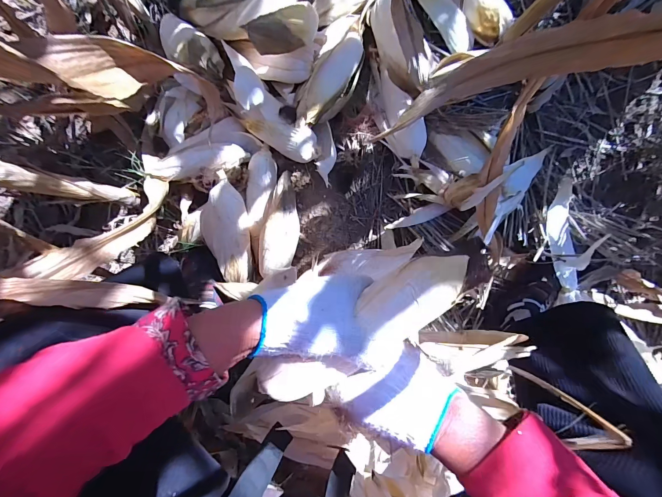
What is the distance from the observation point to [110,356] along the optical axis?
7.92 inches

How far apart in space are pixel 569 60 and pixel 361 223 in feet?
1.263

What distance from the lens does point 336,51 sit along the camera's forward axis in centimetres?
54.6

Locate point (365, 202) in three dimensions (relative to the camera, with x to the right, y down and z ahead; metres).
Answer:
(0.071, -0.093, 0.639)

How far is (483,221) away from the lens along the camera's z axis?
0.584 meters

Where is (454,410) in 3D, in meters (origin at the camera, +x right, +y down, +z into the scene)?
(0.107, 0.140, 0.272)

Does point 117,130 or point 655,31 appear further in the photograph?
point 117,130

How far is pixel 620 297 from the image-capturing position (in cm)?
68.8

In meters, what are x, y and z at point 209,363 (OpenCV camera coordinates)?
(-0.087, 0.082, 0.225)

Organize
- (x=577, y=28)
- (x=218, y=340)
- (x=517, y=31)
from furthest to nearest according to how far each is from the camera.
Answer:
(x=517, y=31) > (x=577, y=28) > (x=218, y=340)

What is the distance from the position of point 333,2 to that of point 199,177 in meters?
0.400

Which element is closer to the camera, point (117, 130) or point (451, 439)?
point (451, 439)

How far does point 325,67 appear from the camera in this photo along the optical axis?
0.545 metres

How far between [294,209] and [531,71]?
390 millimetres

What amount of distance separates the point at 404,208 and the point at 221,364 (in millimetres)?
493

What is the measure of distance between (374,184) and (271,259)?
0.848 ft

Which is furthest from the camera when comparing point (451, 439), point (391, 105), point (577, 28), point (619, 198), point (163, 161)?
point (619, 198)

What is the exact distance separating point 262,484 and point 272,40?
0.578 meters

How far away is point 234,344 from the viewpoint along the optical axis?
0.241 metres

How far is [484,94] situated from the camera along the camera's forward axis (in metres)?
0.669

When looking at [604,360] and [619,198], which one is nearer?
[604,360]

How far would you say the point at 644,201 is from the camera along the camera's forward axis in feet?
2.235

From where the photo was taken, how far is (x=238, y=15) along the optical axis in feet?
1.713
